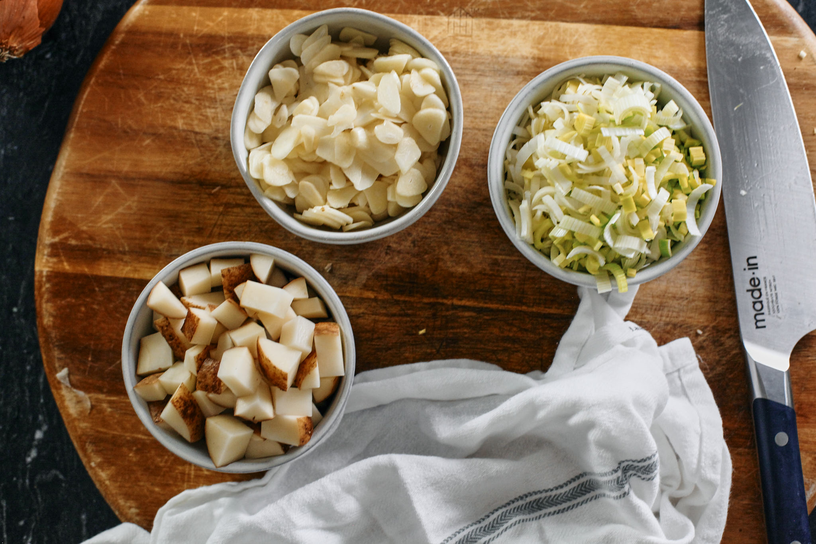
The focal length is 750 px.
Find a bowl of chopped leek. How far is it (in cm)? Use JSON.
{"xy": [604, 172], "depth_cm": 34.6}
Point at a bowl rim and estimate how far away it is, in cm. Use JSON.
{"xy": [440, 173], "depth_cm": 35.1}
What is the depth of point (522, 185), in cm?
36.7
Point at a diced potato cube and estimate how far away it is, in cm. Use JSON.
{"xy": [184, 415], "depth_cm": 33.5}
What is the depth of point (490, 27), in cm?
39.4
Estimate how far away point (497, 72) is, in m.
0.394
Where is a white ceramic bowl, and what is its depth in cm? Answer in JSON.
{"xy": [146, 328], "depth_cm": 36.1}
